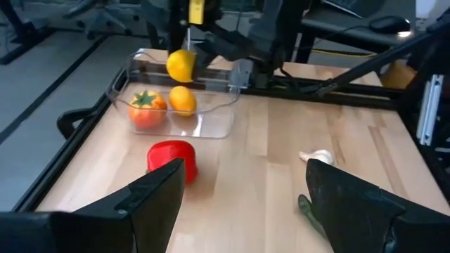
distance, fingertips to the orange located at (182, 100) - 0.405 m
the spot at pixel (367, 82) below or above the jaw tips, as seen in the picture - above
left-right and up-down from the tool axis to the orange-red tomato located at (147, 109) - left 0.165 m; down 0.058 m
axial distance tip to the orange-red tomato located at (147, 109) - 0.328 m
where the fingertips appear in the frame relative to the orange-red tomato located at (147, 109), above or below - below
